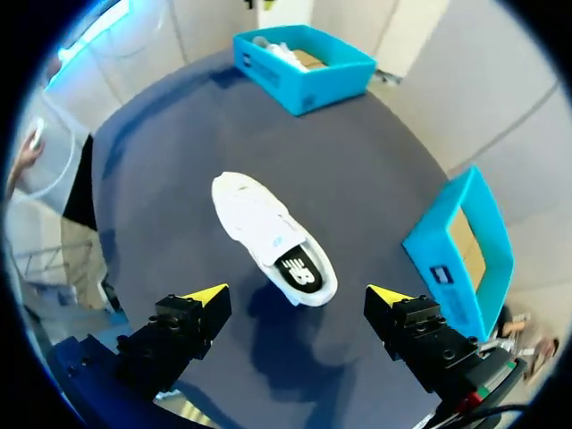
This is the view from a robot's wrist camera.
The range from the camera to the insole @ (299,269) is 312mm.
In this photo, of the point at (281,62) and the point at (258,226), the one closer to the camera is the point at (258,226).
Given the point at (315,246) and the point at (381,281), the farther one from the lens is the point at (381,281).
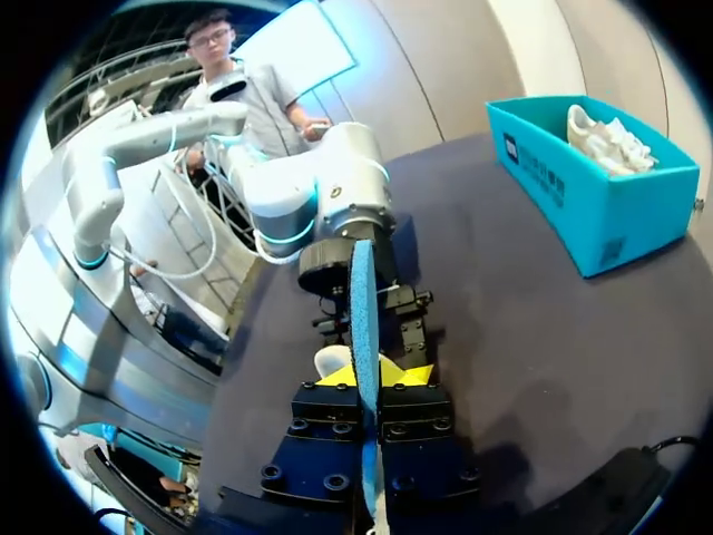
The range from the camera to the point at (236,260) is 2373mm.
In this photo, of the insole @ (364,294) and the point at (377,188), the one closer to the camera is the insole @ (364,294).
Given the point at (248,382) and the point at (495,182), the farther one from the lens is the point at (495,182).
